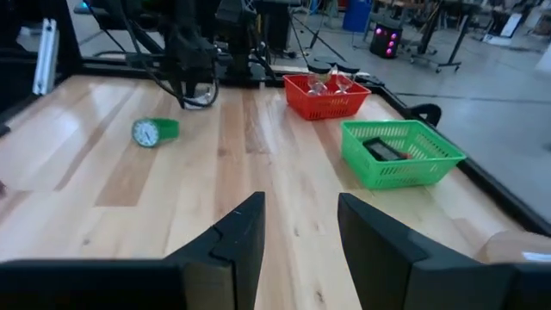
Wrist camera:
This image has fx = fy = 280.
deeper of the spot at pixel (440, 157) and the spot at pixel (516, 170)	The spot at pixel (516, 170)
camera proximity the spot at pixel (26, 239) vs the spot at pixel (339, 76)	The spot at pixel (26, 239)
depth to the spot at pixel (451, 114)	3058 millimetres
